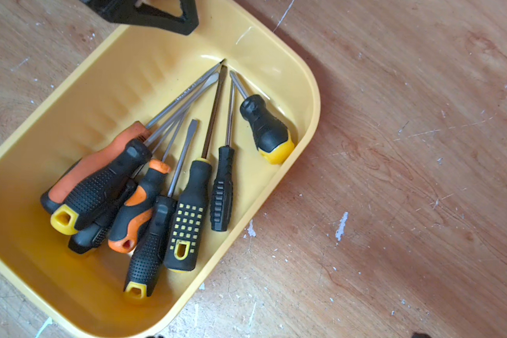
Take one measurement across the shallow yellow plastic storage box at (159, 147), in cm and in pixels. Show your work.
Physical size ≈ 25.8 cm
Endpoints: (29, 298), (265, 26)
Size in pixels = √((265 − 29)² + (298 − 26)²) = 360 px
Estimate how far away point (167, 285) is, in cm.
23.9
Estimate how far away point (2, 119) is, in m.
0.248
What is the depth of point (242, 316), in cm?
24.3
